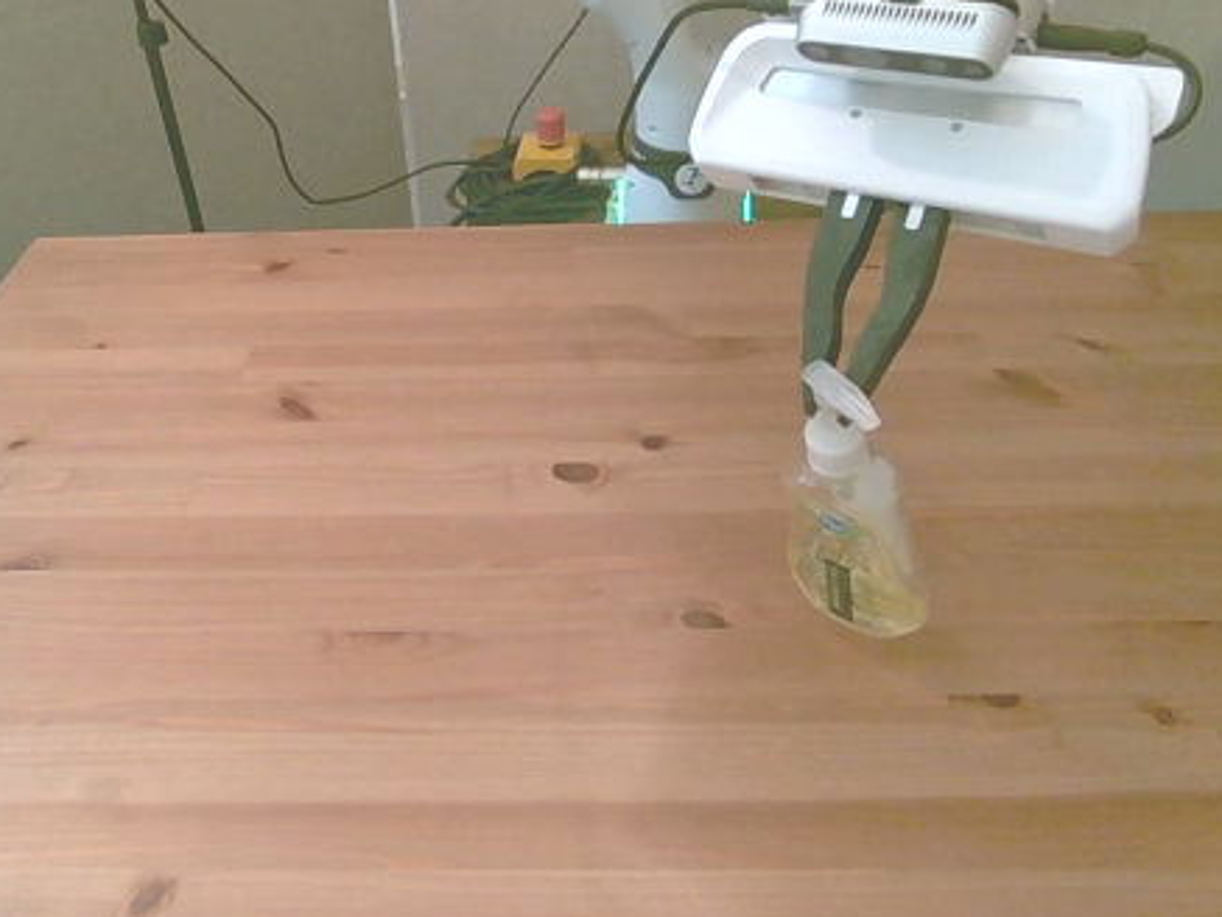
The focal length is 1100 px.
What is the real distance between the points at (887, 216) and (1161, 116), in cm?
11.3
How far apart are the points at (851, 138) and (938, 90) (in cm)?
4.2
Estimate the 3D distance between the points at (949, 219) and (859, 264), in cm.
4.2
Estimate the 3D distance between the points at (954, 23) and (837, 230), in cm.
10.1
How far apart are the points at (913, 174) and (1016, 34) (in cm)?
7.3
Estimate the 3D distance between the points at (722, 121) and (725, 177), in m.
0.032
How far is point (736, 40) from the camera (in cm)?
53.3
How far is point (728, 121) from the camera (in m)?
0.529
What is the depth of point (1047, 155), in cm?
45.2
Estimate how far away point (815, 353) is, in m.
0.483
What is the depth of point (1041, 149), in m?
0.454
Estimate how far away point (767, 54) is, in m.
0.528
